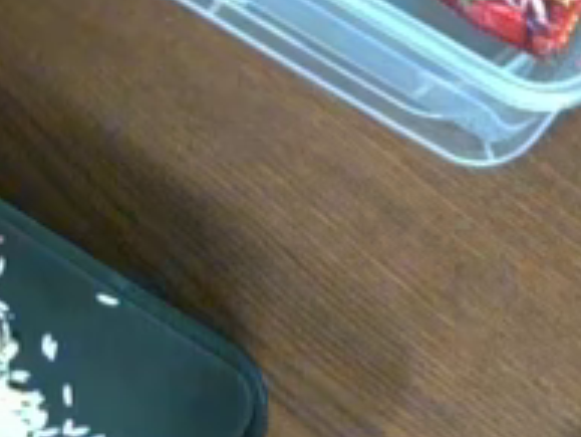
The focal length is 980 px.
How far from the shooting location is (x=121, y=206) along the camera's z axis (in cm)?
34.8

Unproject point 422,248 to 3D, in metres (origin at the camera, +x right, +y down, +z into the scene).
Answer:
(0.045, 0.011, 0.337)

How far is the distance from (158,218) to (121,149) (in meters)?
0.03

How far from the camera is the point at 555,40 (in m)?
0.33

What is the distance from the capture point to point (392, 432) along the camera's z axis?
0.33 metres

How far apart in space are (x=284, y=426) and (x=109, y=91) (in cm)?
13.4

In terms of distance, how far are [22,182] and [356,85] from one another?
12.4 cm

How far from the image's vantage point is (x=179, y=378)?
333mm

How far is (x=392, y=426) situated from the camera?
0.33 meters

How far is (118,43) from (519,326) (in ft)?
0.56

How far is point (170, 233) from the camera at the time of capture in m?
0.34

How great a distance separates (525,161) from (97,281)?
0.15 meters

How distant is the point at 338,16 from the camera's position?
1.047 ft

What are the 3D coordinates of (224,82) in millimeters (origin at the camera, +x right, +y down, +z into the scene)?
(-24, -47, 351)

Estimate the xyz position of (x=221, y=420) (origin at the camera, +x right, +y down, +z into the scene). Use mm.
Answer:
(-24, 69, 330)

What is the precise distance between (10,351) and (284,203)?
109mm

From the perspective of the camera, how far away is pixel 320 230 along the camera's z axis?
0.34 meters

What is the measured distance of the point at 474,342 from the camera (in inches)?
13.00
